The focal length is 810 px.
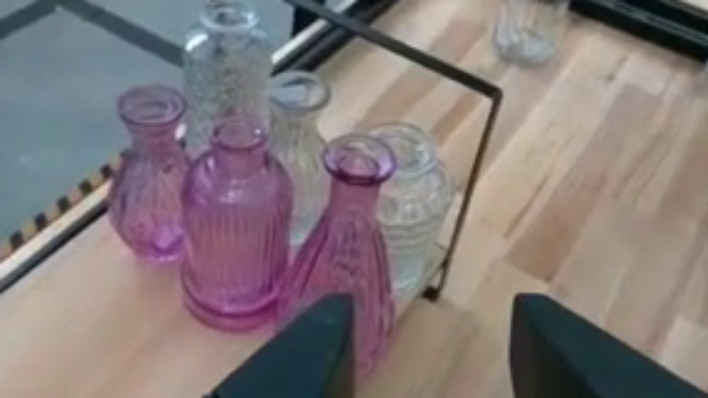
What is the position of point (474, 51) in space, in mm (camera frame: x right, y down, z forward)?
(118, -145, 794)

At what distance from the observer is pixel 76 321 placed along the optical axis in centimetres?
47.0

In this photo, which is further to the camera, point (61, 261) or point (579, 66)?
point (579, 66)

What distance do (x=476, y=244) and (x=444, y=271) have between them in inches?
2.30

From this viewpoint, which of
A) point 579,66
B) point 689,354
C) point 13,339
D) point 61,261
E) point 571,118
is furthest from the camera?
point 579,66

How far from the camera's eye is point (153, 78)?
208.4 centimetres

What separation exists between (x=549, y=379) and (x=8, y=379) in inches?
16.31

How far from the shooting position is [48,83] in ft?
6.633

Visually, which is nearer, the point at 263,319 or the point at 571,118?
the point at 263,319

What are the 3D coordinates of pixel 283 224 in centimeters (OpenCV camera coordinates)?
(-3.8, 1.4, 44.5)

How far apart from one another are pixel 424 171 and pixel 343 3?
0.401 m

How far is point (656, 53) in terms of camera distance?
0.830m

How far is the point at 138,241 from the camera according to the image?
1.580 ft

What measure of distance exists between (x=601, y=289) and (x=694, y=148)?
0.212m

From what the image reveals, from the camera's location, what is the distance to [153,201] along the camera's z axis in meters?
0.466

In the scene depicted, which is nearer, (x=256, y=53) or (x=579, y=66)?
(x=256, y=53)

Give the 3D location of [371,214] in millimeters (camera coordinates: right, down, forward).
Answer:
(9, 7, 394)

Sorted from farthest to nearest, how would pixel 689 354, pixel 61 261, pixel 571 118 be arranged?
pixel 571 118
pixel 689 354
pixel 61 261

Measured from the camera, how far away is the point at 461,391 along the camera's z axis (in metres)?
0.516

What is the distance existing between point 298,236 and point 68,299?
14.0 cm

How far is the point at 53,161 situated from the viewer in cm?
183.8

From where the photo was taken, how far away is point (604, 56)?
81.5 centimetres

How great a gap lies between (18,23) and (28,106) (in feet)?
1.169
